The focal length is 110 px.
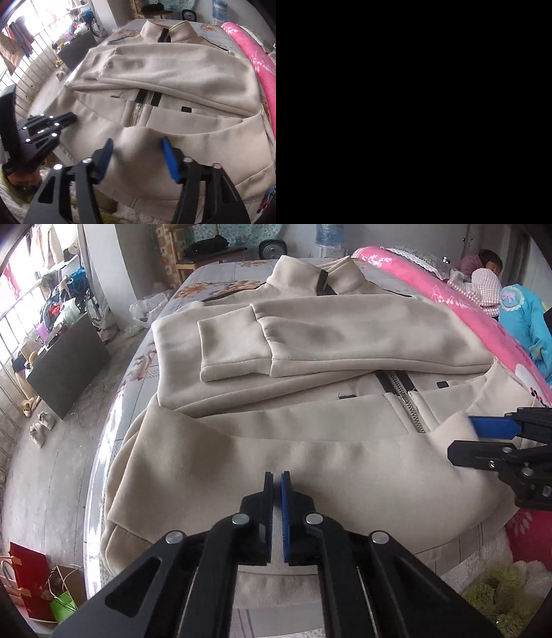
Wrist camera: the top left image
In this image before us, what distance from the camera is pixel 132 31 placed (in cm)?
35.2

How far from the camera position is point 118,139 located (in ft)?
0.47

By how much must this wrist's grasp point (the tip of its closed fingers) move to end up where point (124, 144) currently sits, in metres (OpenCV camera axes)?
(-0.017, 0.001, 0.000)

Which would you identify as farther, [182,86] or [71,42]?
[71,42]

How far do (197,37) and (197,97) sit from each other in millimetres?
221

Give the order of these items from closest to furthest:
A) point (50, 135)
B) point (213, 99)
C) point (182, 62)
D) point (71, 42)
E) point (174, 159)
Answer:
point (174, 159) → point (50, 135) → point (213, 99) → point (182, 62) → point (71, 42)

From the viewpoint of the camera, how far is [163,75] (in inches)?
6.96

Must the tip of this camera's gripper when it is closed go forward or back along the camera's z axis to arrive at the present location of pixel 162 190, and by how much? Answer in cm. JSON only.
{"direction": "back", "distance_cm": 2.3}

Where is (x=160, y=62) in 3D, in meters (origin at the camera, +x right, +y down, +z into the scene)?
(0.049, -0.109, 0.200)

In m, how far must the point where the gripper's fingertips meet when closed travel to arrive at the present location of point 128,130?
0.02

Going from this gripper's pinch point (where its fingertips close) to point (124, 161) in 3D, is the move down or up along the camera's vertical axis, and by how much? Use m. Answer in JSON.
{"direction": "down", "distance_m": 0.021}

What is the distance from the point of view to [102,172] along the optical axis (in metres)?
0.07

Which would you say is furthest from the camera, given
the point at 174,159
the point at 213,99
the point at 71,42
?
the point at 71,42

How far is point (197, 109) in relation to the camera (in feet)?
0.47

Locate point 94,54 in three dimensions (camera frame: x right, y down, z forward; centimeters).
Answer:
(-13.8, -19.5, 28.7)

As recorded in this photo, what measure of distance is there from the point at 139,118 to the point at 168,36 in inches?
10.19

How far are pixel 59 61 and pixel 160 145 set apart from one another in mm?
2588

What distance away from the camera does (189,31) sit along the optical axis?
0.668ft

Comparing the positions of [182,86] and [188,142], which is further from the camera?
[182,86]

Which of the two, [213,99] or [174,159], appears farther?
[213,99]

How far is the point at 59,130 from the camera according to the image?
12.4 centimetres

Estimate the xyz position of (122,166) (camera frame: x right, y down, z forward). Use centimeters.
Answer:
(-1.8, 6.4, 11.9)

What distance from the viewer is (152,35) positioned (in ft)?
0.81

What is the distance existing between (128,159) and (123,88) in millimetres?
132

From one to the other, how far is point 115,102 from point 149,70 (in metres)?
0.09

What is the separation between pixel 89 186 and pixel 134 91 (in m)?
0.17

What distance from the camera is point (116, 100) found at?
189 mm
